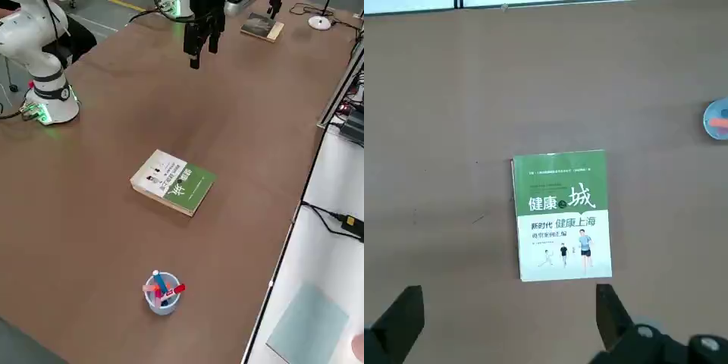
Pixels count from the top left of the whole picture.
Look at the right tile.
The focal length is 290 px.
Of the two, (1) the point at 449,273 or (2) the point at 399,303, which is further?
(1) the point at 449,273

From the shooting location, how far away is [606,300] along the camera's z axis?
121 millimetres

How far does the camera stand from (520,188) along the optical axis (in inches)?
21.61

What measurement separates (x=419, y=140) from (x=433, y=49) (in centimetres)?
18.4

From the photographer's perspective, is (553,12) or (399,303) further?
(553,12)

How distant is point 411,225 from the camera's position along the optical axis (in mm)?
574

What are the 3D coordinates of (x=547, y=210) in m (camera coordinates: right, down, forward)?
(0.002, 0.055, 0.555)

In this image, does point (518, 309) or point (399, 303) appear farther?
point (518, 309)

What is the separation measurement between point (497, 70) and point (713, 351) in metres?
0.581

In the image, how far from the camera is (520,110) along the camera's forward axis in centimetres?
58.5

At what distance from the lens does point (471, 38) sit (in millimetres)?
573

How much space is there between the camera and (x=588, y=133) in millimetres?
599

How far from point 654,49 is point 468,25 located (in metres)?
0.374

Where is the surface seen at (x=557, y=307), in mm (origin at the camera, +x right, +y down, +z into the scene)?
(24, 258, 603)

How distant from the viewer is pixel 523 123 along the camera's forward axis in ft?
1.925

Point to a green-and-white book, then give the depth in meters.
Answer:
[562,217], 0.558 meters

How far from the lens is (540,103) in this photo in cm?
58.9

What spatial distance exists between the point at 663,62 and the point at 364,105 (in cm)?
60.6
